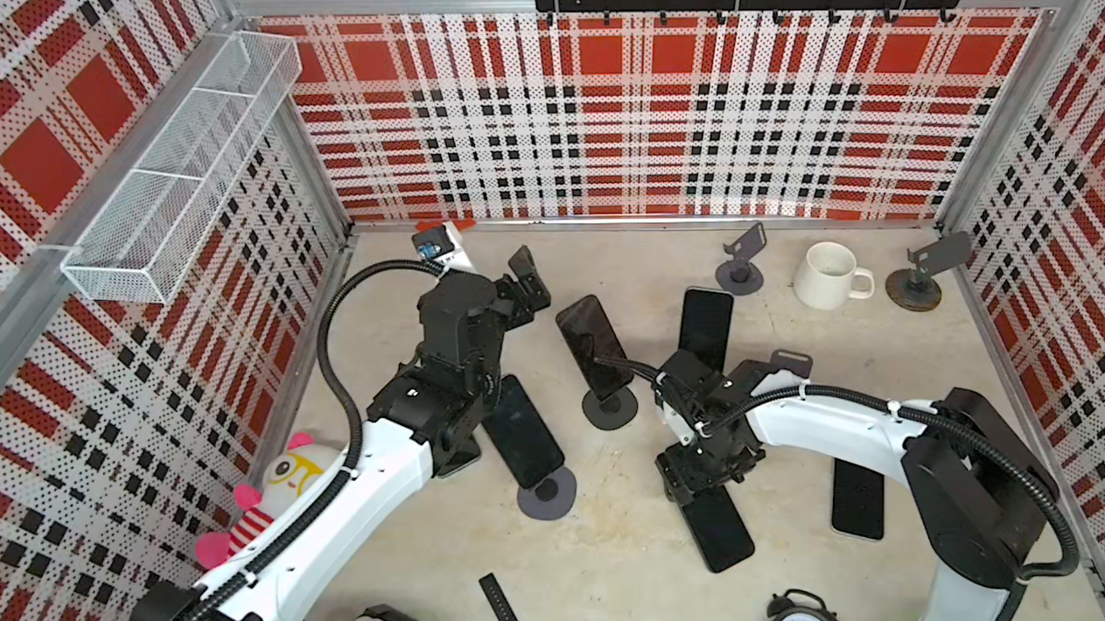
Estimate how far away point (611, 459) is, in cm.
93.5
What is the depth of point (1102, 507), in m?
0.891
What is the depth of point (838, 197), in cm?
124.9
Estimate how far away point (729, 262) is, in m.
1.110
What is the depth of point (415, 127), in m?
1.113
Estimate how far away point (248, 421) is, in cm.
97.4
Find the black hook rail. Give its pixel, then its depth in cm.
(888, 1), 89.7 cm
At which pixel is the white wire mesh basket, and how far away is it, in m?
(138, 247), 0.694 m
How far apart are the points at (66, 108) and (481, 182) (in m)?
0.638
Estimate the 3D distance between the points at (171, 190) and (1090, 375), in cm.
122.5
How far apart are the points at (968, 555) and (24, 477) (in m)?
0.842
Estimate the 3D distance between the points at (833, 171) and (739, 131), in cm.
21.1
